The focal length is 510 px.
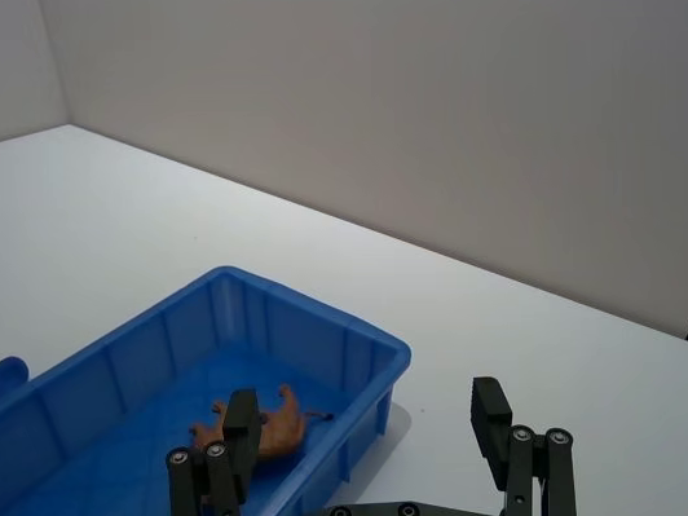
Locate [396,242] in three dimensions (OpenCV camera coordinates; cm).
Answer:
(6.2, -1.8, 60.1)

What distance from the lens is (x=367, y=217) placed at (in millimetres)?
628

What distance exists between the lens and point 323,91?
583 mm

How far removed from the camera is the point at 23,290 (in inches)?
19.53

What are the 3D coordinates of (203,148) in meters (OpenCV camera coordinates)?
(-0.201, -0.158, 0.737)

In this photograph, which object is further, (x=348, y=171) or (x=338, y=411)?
(x=348, y=171)

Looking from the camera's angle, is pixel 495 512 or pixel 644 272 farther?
pixel 644 272

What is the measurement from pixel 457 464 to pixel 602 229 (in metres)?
0.272

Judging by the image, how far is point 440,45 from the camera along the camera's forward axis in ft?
1.602

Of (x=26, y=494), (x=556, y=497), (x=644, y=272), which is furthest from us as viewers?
(x=644, y=272)

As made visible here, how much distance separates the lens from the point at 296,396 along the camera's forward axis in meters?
0.391

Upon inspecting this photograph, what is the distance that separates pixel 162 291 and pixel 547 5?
433 millimetres

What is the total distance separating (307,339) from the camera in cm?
39.1

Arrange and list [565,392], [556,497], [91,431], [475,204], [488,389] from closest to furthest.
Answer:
[556,497], [488,389], [91,431], [565,392], [475,204]

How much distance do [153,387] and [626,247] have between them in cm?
43.3

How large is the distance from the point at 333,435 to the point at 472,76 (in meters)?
0.362

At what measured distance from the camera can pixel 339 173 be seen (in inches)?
24.55

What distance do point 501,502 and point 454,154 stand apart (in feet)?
1.101

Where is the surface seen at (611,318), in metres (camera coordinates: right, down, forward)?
(0.263, 0.060, 0.495)

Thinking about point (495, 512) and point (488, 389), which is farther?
point (495, 512)

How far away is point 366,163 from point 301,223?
10.9 cm

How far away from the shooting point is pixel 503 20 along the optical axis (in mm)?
449

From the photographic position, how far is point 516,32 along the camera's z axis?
1.466ft
